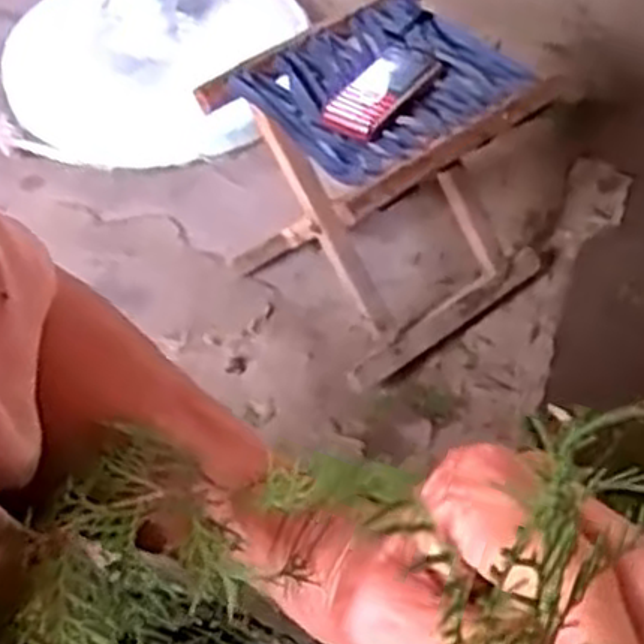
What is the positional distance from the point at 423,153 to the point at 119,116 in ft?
1.806

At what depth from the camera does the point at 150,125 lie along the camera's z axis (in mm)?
1254

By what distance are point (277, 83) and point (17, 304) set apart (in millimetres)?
624

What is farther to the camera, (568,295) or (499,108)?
(568,295)

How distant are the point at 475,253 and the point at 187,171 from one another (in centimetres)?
35.3

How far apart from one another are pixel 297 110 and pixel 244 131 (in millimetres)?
302

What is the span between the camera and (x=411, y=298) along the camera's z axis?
3.613ft

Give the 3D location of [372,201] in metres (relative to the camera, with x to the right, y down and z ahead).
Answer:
(0.042, -0.095, 0.815)

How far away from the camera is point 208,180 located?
1.181 meters

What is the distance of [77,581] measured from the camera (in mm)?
288

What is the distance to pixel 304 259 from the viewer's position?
1.101m

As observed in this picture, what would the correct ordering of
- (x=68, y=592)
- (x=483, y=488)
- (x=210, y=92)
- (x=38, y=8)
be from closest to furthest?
(x=483, y=488) < (x=68, y=592) < (x=210, y=92) < (x=38, y=8)

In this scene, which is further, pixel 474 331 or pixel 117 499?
pixel 474 331

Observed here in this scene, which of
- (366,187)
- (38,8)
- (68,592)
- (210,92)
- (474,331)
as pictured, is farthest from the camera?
(38,8)

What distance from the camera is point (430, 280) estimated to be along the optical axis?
1098 mm

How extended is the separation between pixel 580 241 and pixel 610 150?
16.9 cm

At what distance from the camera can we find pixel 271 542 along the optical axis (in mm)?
305

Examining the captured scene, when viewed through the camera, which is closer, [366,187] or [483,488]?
[483,488]

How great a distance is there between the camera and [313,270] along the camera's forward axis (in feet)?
3.595

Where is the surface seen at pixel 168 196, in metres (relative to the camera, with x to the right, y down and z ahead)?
(-0.169, -0.137, 1.152)

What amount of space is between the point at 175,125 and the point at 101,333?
2.971 ft

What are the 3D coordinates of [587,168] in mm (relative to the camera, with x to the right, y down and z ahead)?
(311, -178, 1166)

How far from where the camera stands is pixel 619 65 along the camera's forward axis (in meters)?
1.272
